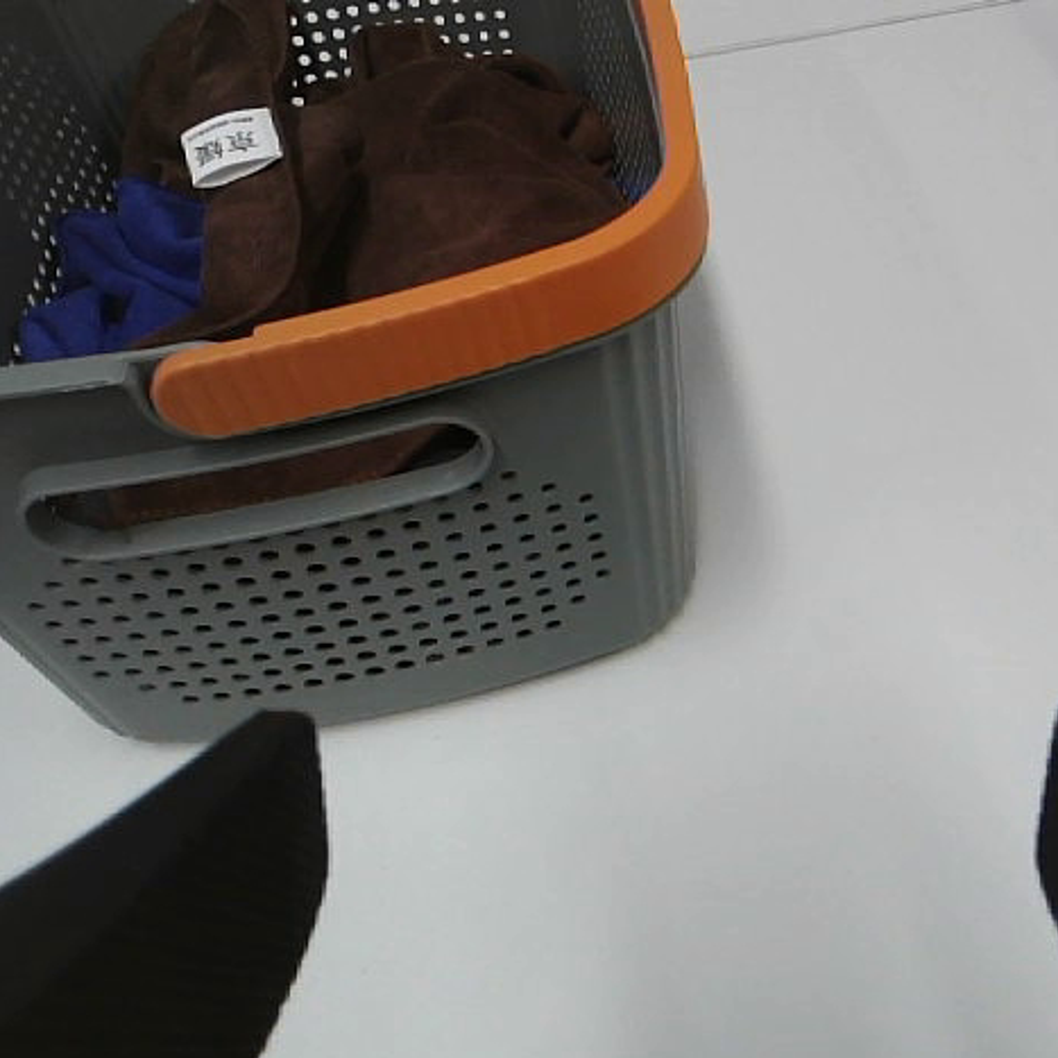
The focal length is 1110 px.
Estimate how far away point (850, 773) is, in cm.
38.7
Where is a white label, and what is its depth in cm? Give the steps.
Position in the image: (227, 148)
Edge pixels: (187, 161), (277, 131)
Span in the image = sqrt((277 - 187)^2 + (161 - 131)^2) = 95 px
True span: about 3.4 cm
Distance from the camera = focal length * true span / span in the image = 1110 * 3.4 / 95 = 39.7 cm
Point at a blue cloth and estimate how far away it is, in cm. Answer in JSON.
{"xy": [107, 272], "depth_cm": 45.6}
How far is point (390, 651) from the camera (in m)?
0.37
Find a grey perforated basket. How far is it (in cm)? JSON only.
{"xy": [370, 599], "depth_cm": 34.7}
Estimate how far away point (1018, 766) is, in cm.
38.4
